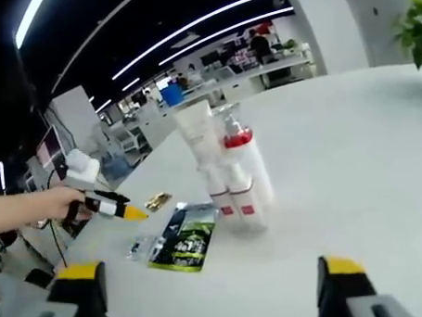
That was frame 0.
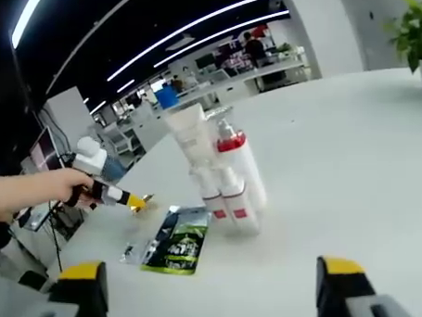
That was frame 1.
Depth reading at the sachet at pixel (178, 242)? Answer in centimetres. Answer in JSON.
{"result_cm": 30.2}
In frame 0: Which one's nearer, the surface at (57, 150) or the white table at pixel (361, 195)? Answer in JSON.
{"result": "white table at pixel (361, 195)"}
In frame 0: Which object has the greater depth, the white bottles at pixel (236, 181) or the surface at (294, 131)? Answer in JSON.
{"result": "surface at (294, 131)"}
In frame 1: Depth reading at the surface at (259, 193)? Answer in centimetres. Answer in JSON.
{"result_cm": 27.8}
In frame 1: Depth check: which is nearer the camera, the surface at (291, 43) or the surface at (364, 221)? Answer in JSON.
{"result": "surface at (364, 221)"}
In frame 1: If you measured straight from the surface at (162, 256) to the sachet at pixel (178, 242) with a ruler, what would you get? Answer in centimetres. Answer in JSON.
{"result_cm": 3.7}
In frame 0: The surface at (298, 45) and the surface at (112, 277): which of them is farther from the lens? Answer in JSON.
{"result": "surface at (298, 45)"}
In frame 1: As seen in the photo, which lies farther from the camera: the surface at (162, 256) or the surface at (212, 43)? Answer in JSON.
{"result": "surface at (212, 43)"}
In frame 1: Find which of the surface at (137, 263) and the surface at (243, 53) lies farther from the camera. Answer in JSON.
{"result": "surface at (243, 53)"}
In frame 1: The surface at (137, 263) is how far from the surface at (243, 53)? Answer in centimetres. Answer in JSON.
{"result_cm": 509.8}
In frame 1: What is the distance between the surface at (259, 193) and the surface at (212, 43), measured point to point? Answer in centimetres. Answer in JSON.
{"result_cm": 582.7}
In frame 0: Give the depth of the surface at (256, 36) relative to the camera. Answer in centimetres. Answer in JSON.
{"result_cm": 346.7}
